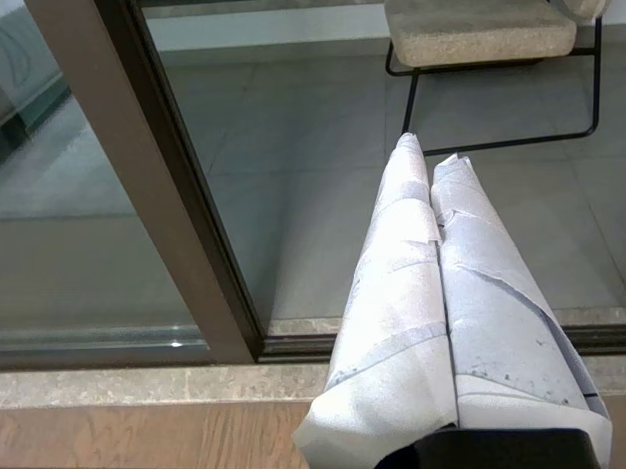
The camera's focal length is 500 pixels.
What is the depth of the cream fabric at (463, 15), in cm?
154.7
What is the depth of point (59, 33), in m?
0.602
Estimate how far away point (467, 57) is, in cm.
145.9
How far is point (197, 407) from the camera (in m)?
1.043
